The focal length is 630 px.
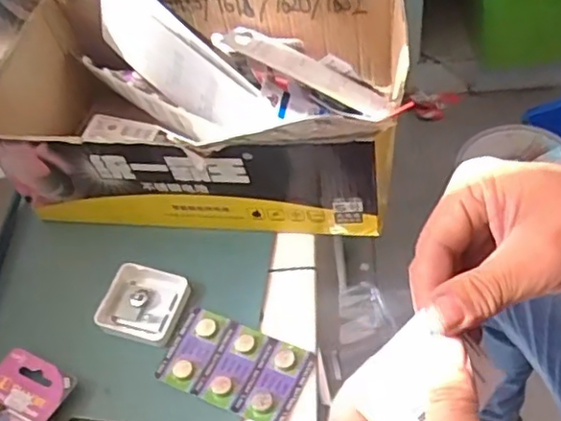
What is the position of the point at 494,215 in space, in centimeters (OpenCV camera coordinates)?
(9.4, 0.2, 27.3)

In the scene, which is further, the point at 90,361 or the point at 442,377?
the point at 90,361

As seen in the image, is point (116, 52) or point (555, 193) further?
point (116, 52)

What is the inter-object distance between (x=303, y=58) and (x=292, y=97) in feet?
0.10

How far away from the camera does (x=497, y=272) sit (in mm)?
254

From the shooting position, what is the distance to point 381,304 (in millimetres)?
1156

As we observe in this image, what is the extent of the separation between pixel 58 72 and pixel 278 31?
0.528 feet

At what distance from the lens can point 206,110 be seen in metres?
0.44

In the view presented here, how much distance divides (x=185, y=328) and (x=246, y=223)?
80 mm

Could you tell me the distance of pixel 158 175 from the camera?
0.38 metres

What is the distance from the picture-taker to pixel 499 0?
46.35 inches

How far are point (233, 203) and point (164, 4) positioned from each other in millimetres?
144

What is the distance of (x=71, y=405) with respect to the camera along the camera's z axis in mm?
356

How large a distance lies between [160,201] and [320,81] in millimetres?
129

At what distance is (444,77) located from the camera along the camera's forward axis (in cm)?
141.9

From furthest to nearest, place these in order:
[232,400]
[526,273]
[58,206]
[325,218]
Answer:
[58,206] → [325,218] → [232,400] → [526,273]

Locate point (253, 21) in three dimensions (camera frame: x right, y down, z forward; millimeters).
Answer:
(-18, -130, 447)

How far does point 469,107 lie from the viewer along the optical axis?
1456mm

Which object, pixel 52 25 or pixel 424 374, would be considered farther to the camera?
pixel 52 25

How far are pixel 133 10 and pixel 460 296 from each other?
11.69 inches

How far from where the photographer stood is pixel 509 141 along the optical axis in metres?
1.11

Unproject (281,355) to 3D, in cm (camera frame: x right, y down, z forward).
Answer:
(0.1, 8.4, 35.7)

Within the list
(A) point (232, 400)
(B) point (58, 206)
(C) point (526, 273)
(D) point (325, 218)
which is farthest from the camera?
(B) point (58, 206)
